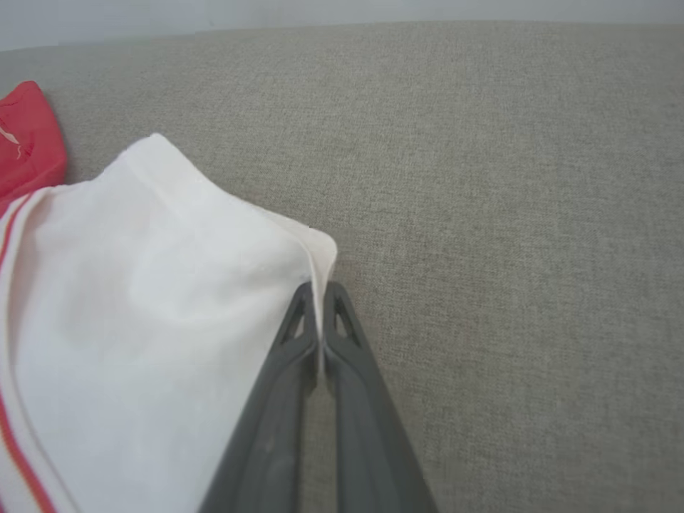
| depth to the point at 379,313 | 13.4 centimeters. |
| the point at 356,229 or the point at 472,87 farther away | The point at 472,87. |
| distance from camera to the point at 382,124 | 18.9 centimeters. |
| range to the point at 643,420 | 10.9 centimeters. |
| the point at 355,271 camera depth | 14.4 centimeters. |
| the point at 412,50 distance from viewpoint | 23.1 centimeters. |
